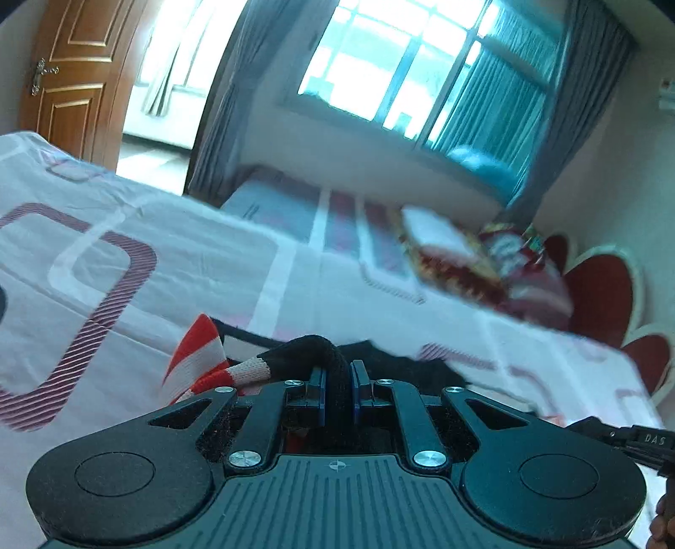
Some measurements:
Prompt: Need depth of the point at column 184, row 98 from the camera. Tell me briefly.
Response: 2.51 meters or so.

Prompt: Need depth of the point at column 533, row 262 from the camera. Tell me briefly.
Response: 1.38 meters or so.

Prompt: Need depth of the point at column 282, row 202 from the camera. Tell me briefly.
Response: 1.34 meters or so.

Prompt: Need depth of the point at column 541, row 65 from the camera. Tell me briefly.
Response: 1.34 meters or so.

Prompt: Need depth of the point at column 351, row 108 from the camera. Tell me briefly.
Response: 1.70 meters or so.

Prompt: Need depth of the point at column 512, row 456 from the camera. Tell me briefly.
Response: 0.06 meters or so.

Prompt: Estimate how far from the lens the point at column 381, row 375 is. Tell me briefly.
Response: Roughly 0.29 meters.

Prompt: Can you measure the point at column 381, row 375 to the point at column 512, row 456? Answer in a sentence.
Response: I get 0.24 meters.

